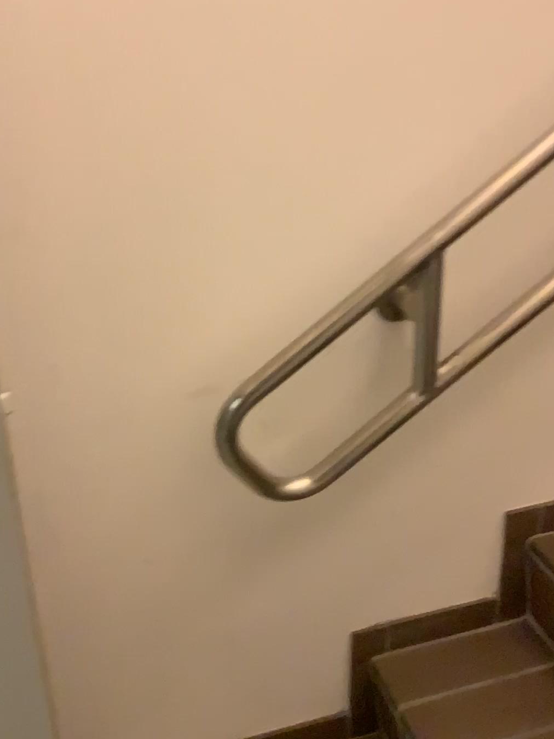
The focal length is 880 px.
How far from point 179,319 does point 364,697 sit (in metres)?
0.75

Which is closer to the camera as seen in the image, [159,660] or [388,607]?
[159,660]

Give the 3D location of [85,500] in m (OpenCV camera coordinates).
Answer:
(-0.26, 0.18, 1.21)

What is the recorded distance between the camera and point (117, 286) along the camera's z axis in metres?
1.08

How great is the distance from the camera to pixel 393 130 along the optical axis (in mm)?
1111

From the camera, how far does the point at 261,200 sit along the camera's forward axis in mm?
1096

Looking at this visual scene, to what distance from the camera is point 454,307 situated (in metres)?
1.25

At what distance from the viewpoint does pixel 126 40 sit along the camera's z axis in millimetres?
952

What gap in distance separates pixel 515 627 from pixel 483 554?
0.50 feet

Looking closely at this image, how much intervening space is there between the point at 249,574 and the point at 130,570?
0.62 feet

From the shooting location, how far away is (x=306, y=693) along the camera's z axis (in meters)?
1.52

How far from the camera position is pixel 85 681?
135cm

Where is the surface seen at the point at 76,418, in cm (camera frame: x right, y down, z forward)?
(-26, 6, 116)

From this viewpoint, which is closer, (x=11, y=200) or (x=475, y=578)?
(x=11, y=200)

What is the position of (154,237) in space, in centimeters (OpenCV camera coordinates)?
(-15, -16, 107)

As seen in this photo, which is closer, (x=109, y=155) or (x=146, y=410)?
(x=109, y=155)

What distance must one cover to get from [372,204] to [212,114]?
0.25 metres

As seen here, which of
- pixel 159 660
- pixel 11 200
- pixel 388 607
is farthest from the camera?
pixel 388 607

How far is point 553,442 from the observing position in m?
1.45

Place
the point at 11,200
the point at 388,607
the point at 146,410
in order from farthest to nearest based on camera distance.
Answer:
1. the point at 388,607
2. the point at 146,410
3. the point at 11,200

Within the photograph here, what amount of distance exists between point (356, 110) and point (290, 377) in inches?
14.6

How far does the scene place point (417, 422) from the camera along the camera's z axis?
1.33m

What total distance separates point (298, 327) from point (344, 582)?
471 mm
